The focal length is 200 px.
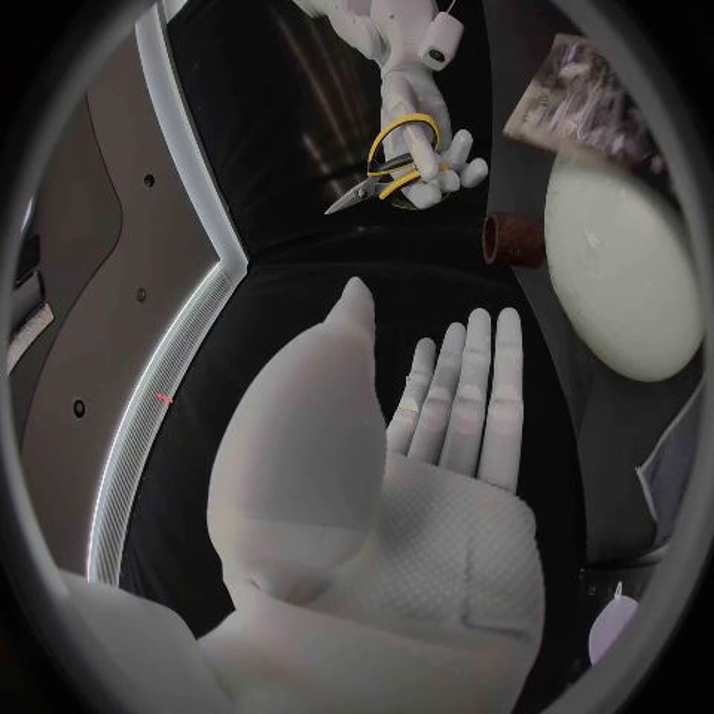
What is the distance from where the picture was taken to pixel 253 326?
41.79 inches

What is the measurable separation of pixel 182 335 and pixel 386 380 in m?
1.308

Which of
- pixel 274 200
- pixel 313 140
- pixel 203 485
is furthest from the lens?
pixel 274 200

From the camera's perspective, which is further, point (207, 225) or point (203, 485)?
point (207, 225)

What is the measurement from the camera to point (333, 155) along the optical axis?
2.981ft

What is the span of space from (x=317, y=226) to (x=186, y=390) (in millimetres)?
1187

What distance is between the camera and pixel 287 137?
854mm

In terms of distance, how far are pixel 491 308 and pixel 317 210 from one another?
3.625ft

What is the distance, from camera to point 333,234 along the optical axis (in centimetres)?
124.4

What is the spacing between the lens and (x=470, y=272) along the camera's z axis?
866 mm

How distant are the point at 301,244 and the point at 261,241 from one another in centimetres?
36.8

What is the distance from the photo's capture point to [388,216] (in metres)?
1.076

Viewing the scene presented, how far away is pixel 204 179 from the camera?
987 millimetres

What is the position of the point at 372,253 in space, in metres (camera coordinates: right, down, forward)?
(0.080, -0.484, 1.110)

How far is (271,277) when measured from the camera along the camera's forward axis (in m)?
1.307

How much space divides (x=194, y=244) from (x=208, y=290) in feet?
0.961

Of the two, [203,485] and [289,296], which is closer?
[203,485]

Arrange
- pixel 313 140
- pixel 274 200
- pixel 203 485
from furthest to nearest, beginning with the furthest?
pixel 274 200, pixel 313 140, pixel 203 485

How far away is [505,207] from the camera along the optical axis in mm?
384

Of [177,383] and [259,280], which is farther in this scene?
[259,280]

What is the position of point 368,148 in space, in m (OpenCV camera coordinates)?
(0.049, -0.897, 0.855)

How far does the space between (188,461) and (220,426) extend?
0.247 m

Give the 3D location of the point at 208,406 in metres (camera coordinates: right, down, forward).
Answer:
(-0.753, 0.200, 0.833)
